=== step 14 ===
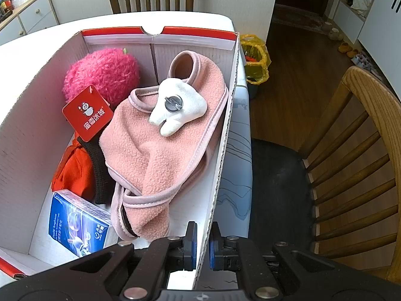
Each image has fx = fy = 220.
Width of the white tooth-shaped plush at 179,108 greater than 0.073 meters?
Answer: No.
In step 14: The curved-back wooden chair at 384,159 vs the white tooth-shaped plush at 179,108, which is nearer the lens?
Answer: white tooth-shaped plush
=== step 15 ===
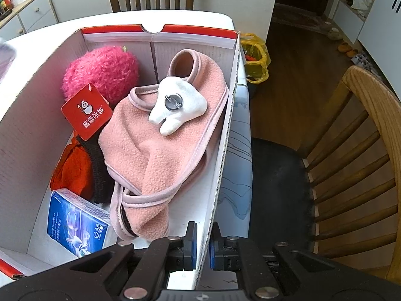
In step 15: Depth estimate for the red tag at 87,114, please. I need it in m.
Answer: 0.193
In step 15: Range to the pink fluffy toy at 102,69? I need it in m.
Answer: 0.197
